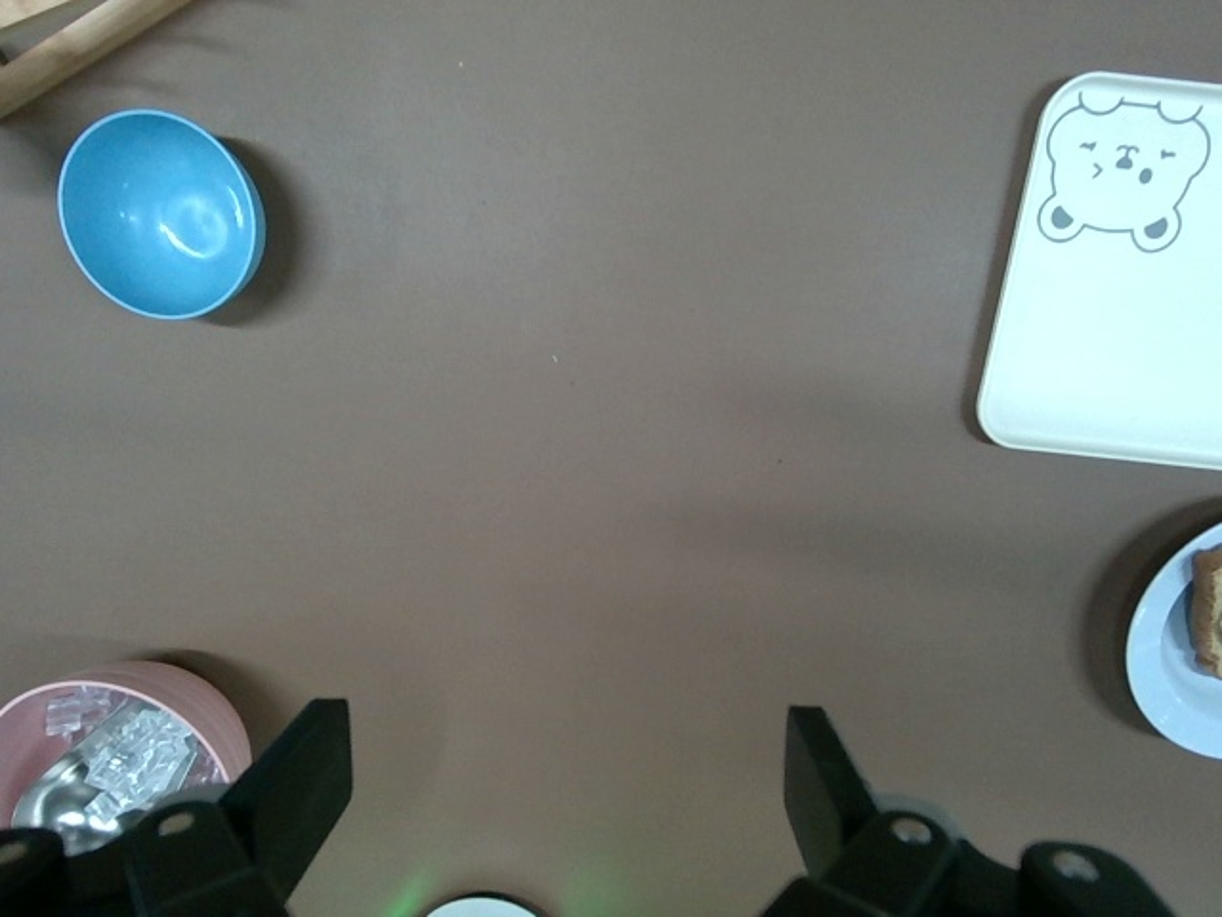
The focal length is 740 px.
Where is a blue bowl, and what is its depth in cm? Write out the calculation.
Position in the image: (163, 224)
Edges: (92, 281), (224, 149)
Span in the image = √((224 − 92)² + (281 − 149)²) = 187 px
Real span ≈ 13.3 cm
Depth = focal length × real span ÷ span in the image = 740 × 13.3 ÷ 187 = 52.6 cm
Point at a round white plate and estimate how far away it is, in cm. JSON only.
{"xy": [1177, 696], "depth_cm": 60.5}
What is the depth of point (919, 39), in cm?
51.3
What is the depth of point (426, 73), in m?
0.52
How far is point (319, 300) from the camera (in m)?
0.56
